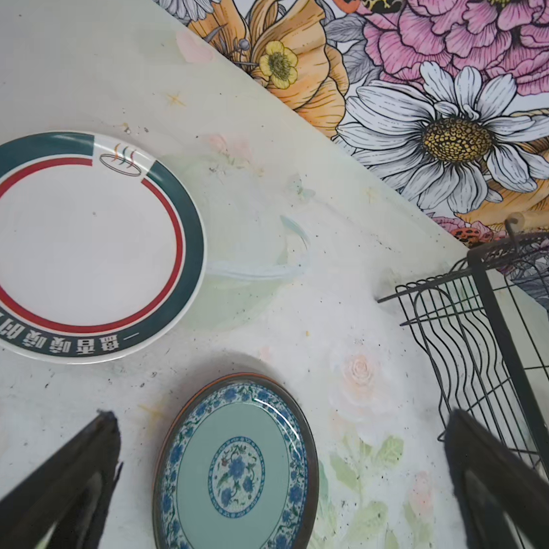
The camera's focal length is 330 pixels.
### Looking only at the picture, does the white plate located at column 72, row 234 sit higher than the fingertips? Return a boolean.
true

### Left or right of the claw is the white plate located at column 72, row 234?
left

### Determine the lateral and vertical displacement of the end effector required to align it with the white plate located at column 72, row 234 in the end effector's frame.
left: 16.6 centimeters / down: 2.5 centimeters

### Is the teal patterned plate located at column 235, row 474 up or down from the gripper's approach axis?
down

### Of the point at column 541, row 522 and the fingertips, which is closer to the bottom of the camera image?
the point at column 541, row 522

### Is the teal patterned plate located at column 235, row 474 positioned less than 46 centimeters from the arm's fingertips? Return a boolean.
true

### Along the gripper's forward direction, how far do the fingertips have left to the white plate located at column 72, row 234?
about 18.0 centimeters

